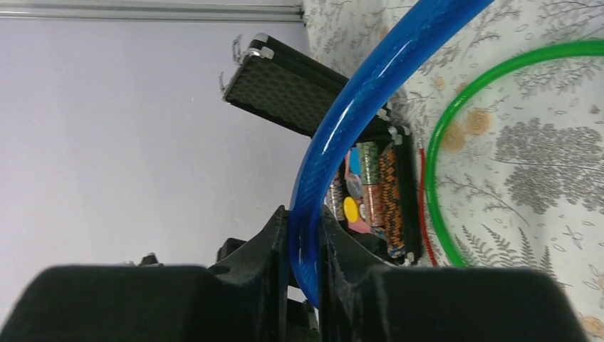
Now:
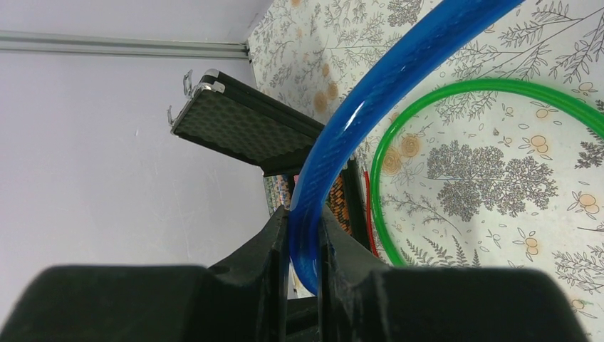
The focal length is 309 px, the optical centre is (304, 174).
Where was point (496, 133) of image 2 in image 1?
[595, 111]
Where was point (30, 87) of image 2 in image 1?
[99, 54]
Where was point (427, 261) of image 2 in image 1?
[485, 252]
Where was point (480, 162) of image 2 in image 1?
[567, 145]
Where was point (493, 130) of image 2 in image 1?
[592, 107]
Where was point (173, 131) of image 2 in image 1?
[225, 98]
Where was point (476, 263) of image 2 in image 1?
[545, 262]
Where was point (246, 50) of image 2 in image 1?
[300, 12]
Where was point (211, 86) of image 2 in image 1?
[260, 52]
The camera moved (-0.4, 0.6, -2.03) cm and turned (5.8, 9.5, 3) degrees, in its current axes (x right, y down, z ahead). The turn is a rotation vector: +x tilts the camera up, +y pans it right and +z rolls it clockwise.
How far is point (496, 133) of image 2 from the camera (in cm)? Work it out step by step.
In image 1: (595, 111)
Lens distortion: small
Corrected for the turn = (595, 111) rotated by (-5.8, -9.5, -3) degrees = (505, 137)
Disparity in x = 505 - 496 = 9 px, too small to triangulate
Depth ≈ 30.1 cm
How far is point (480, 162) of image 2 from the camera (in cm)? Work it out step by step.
In image 1: (567, 145)
Lens distortion: small
Corrected for the turn = (567, 145) rotated by (-5.8, -9.5, -3) degrees = (487, 167)
Disparity in x = 487 - 480 = 7 px, too small to triangulate
Depth ≈ 31.9 cm
